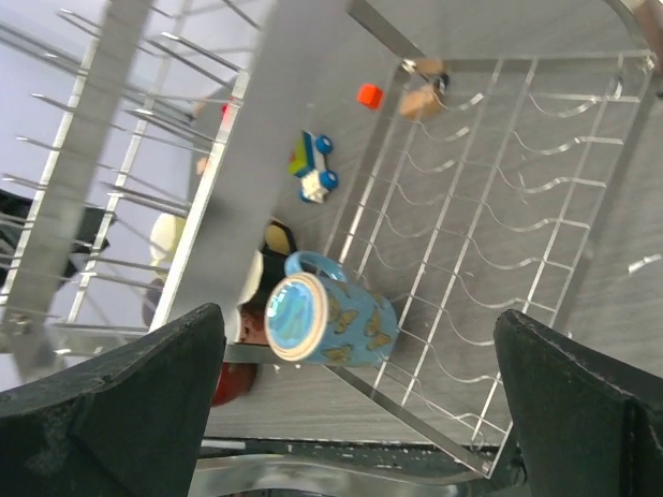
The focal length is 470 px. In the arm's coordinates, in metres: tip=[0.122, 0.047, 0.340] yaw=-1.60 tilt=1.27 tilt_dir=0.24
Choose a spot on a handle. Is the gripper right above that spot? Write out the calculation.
Handle: at (301, 257)
Going straight down, the gripper lands at: (623, 371)
Gap right in the image ≈ -0.264 m
Gap up in the image ≈ 0.126 m
Image right, in the arm's axes = (cos(yaw), sin(yaw)) = (cos(-1.60), sin(-1.60)) = (-0.029, -1.000)
Image up, in the arm's axes = (-sin(yaw), cos(yaw)) = (1.000, -0.029)
Move = gap right × image right + gap up × image up = -0.264 × (-0.029, -1.000) + 0.126 × (1.000, -0.029) = (0.134, 0.260) m
Target = tip + move = (0.122, 0.047) + (0.134, 0.260) = (0.256, 0.307) m
Distance to move = √(0.134² + 0.260²) = 0.292 m
Lined up (within 0.02 m)? 0.292 ≥ 0.02, so no
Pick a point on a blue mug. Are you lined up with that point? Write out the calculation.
Blue mug: at (330, 319)
Going straight down, the gripper lands at: (623, 371)
Gap right in the image ≈ -0.196 m
Gap up in the image ≈ 0.048 m
Image right, in the arm's axes = (cos(yaw), sin(yaw)) = (cos(-1.60), sin(-1.60)) = (-0.029, -1.000)
Image up, in the arm's axes = (-sin(yaw), cos(yaw)) = (1.000, -0.029)
Move = gap right × image right + gap up × image up = -0.196 × (-0.029, -1.000) + 0.048 × (1.000, -0.029) = (0.054, 0.195) m
Target = tip + move = (0.122, 0.047) + (0.054, 0.195) = (0.176, 0.242) m
Distance to move = √(0.054² + 0.195²) = 0.202 m
Lined up (within 0.02 m)? 0.202 ≥ 0.02, so no
